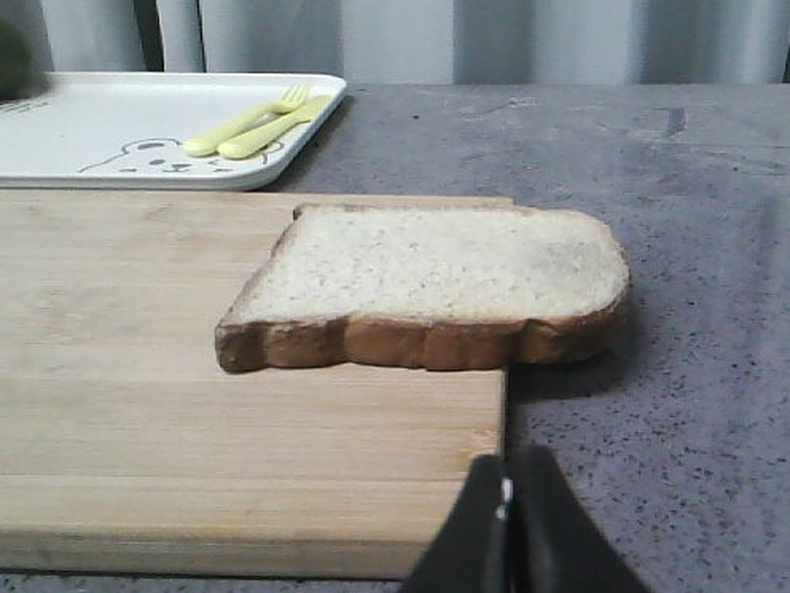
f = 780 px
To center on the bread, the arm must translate left.
